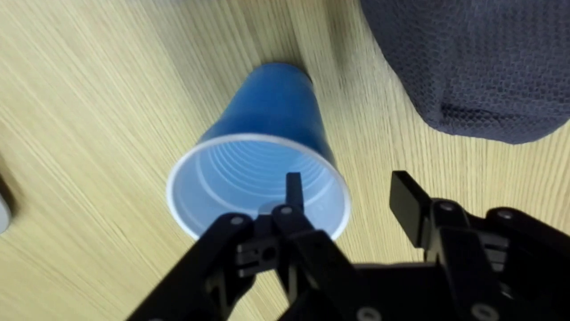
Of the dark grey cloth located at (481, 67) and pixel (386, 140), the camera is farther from pixel (386, 140).
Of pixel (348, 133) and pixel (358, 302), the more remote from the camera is pixel (348, 133).
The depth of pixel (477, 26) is 177 mm.
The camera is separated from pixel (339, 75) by 244 mm.
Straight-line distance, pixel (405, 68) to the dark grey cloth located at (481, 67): 51 mm.
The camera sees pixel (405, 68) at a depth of 201 mm.
